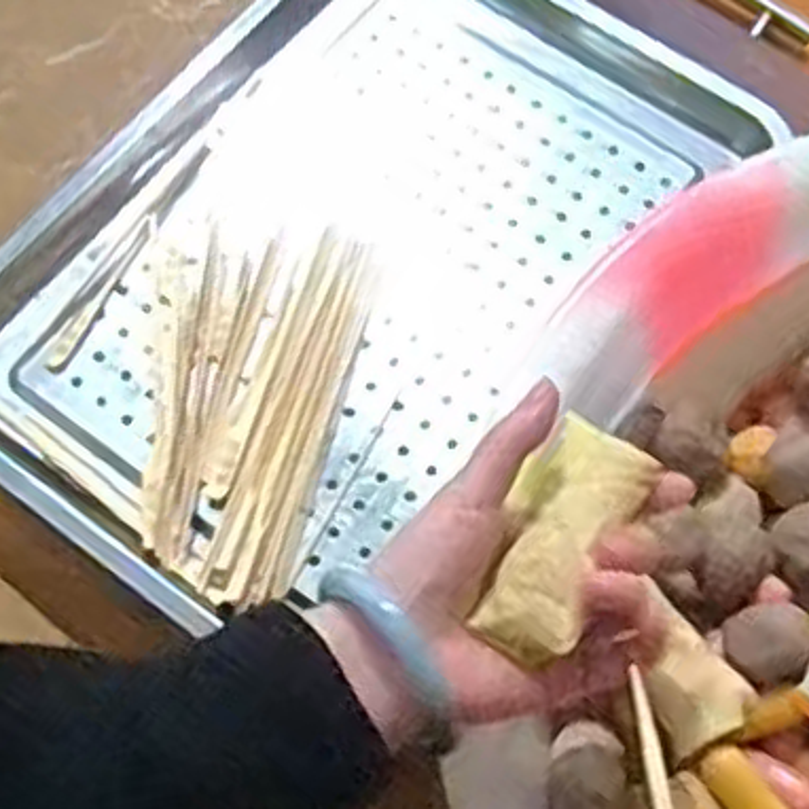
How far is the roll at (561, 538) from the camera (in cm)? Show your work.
Opposite edges: (608, 433), (502, 652)
Actual size ≈ 8.3 cm
Size in the image = √((608 - 502)² + (652 - 433)²) = 243 px
Focal length ≈ 1260 px
Distance = focal length · actual size / size in the image = 1260 · 8.3 / 243 = 43.0 cm
